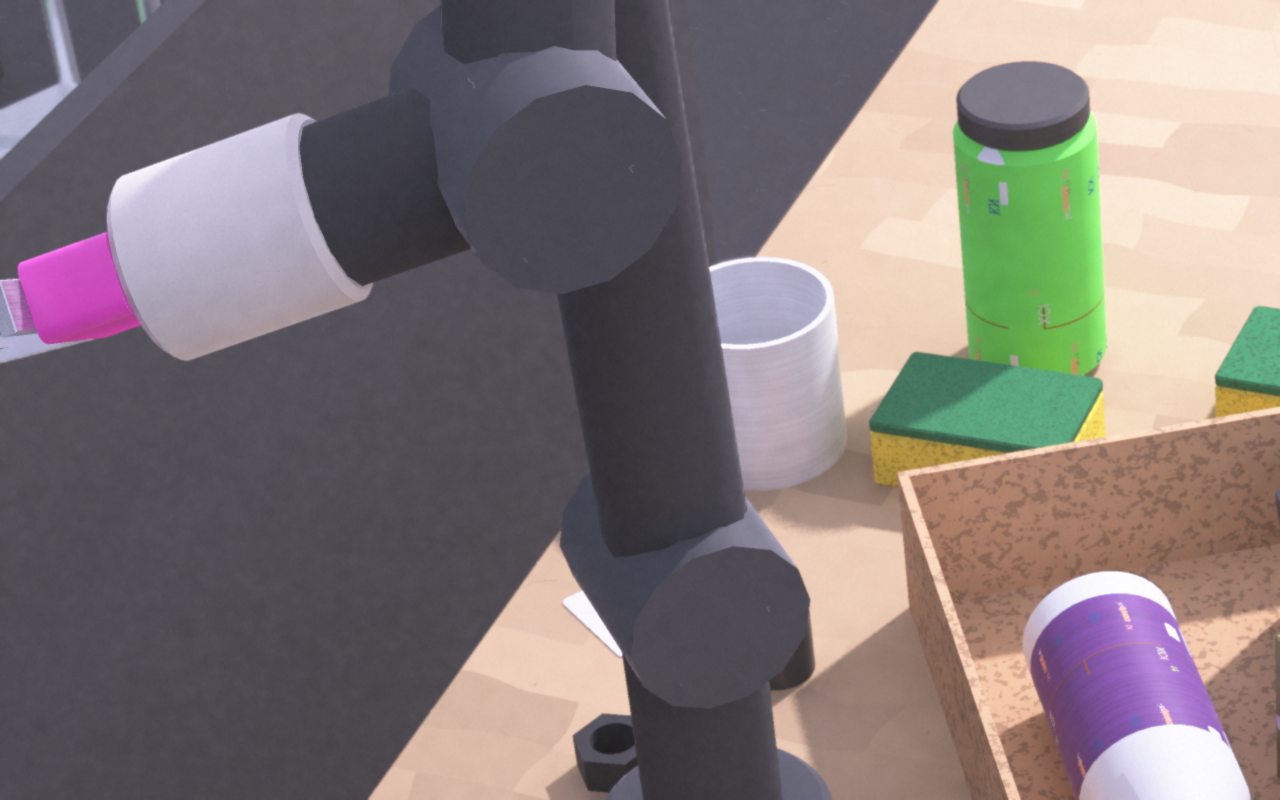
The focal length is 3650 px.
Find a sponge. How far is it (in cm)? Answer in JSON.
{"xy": [977, 413], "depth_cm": 169.8}
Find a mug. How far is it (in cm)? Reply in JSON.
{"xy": [783, 372], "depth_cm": 169.4}
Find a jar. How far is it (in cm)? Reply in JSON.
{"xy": [1030, 218], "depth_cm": 171.1}
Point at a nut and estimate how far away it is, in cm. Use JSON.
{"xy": [603, 751], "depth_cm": 157.9}
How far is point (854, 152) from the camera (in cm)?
197.6
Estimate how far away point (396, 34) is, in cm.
194.3
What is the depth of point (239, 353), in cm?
183.8
